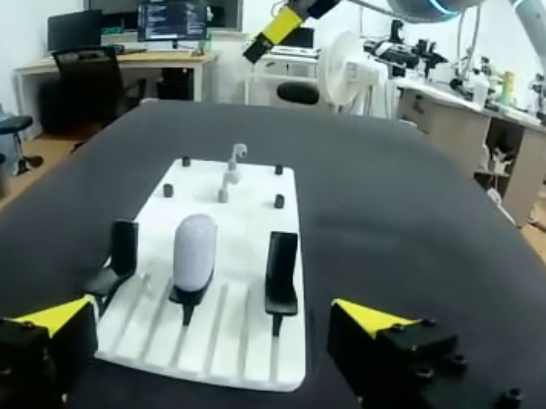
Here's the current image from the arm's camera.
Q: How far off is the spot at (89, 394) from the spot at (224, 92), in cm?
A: That's roughly 270.2 cm.
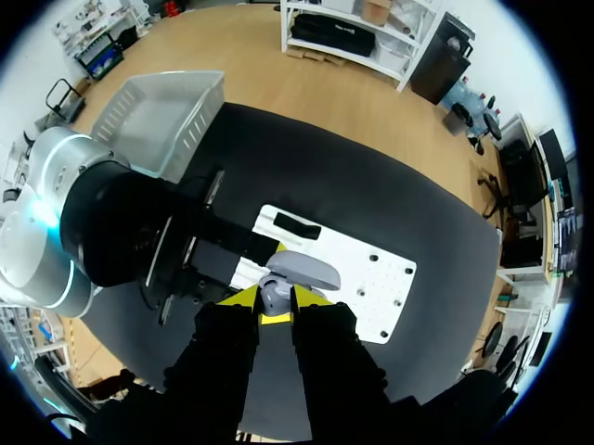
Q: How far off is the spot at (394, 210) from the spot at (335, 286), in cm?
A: That's roughly 27.2 cm.
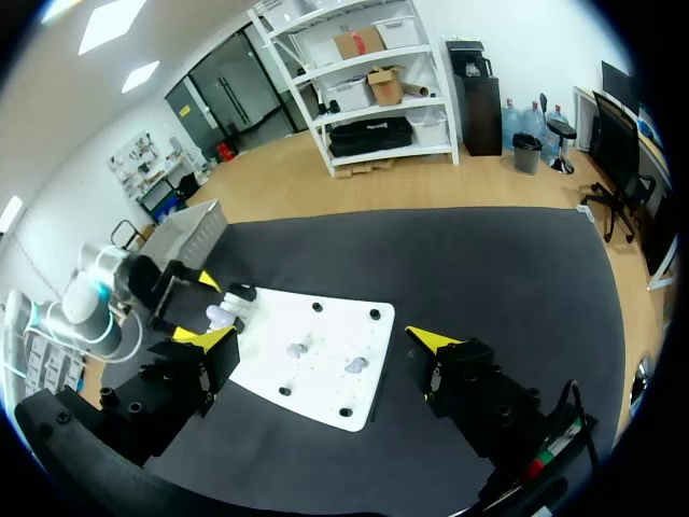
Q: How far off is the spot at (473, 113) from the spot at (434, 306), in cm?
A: That's roughly 185.7 cm.
